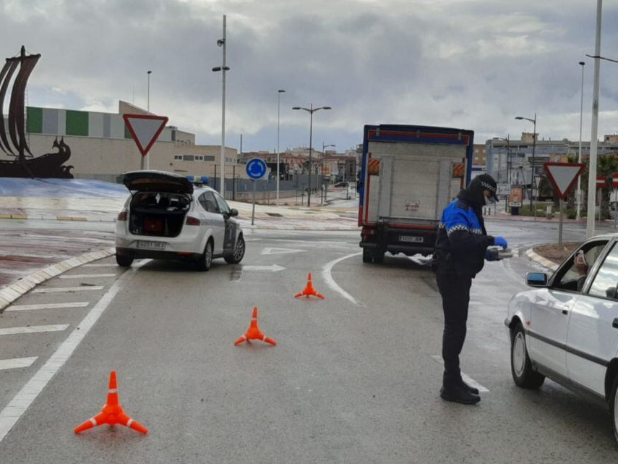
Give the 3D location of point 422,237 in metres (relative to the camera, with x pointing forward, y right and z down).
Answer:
(21.21, 2.64, 0.13)

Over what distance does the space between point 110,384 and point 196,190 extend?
12346 mm

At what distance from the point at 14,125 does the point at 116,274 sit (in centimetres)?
4140

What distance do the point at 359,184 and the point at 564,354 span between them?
50.0ft

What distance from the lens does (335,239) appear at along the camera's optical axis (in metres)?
32.5

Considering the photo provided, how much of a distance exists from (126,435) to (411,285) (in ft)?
38.8

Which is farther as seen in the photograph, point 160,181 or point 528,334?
point 160,181

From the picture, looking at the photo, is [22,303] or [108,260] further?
[108,260]

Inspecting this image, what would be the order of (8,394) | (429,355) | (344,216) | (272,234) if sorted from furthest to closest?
1. (344,216)
2. (272,234)
3. (429,355)
4. (8,394)

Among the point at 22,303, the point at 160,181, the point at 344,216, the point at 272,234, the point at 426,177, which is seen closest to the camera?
the point at 22,303

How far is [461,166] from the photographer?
21.3 meters

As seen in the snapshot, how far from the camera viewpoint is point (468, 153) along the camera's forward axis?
21367 mm

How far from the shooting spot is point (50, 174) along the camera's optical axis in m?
57.4

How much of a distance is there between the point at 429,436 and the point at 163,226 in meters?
12.2

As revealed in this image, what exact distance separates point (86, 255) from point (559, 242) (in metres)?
14.9

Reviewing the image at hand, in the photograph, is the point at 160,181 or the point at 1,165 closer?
the point at 160,181

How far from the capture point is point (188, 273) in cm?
1818

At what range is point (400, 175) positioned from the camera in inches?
846

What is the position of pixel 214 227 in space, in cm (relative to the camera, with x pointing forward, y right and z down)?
(1879, -195, -9)

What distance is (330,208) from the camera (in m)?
73.0

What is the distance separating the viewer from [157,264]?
64.8 feet

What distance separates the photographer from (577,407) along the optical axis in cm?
764

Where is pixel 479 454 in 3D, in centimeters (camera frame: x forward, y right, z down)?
(605, 113, 147)
